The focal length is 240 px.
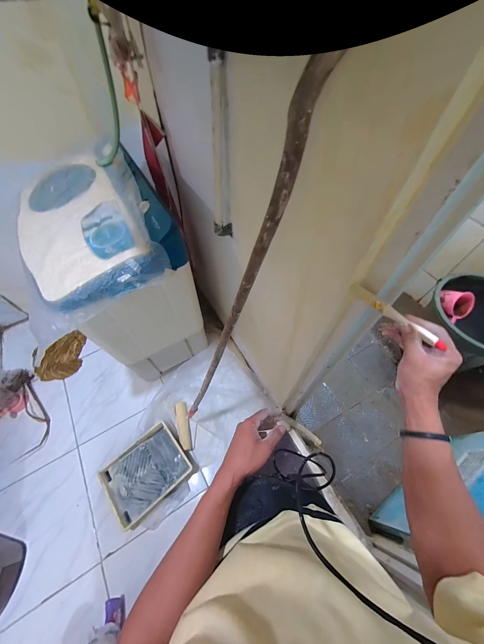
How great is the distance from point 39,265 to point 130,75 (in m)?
0.652

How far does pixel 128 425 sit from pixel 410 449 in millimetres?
1322

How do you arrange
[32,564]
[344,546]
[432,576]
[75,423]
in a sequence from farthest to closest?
[75,423] > [32,564] > [344,546] > [432,576]

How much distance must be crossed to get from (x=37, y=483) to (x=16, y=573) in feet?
1.043

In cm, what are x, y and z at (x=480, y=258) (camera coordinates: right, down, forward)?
(129.6, -34.4, 131.6)

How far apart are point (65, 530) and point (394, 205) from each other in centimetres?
165.0

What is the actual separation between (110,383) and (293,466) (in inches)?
43.80

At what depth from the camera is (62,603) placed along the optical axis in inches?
36.96

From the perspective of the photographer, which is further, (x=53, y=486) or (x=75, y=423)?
(x=75, y=423)

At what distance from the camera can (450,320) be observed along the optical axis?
3.958ft

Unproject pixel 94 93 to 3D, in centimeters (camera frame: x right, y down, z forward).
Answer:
(-63.0, -97.5, 103.4)

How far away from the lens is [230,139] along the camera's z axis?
576 mm

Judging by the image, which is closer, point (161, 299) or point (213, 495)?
point (213, 495)

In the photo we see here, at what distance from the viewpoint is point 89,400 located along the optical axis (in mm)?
1391

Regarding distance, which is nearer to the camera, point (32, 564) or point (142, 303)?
point (142, 303)

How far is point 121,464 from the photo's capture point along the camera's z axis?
115.5cm

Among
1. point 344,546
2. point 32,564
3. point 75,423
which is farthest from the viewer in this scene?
point 75,423

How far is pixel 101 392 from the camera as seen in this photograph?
1413 mm

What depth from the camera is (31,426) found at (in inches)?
52.14

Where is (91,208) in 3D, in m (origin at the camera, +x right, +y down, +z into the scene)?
(-0.526, -0.397, 0.847)

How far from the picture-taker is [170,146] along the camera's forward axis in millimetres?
951

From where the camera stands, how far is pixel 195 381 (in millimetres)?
1380

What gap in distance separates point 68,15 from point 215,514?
1.551m
